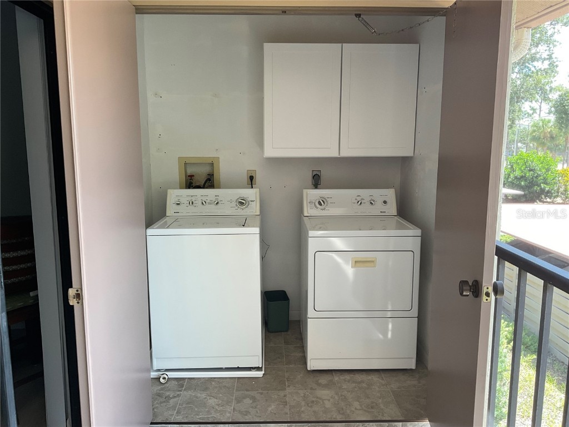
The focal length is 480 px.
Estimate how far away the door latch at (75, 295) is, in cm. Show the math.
Opposite edges: (74, 287), (74, 306)
Actual size ≈ 6.2 cm
Size in the image = 306 - 287 = 19 px
Distance = focal length × actual size / size in the image = 480 × 6.2 / 19 = 156.6 cm
